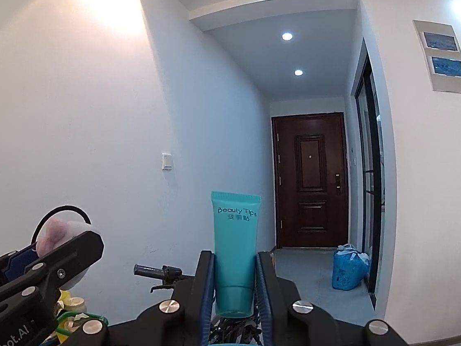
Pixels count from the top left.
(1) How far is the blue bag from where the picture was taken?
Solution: 2.3 metres
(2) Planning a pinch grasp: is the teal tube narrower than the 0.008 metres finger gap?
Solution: no
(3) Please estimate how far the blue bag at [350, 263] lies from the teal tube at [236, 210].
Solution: 2.6 metres
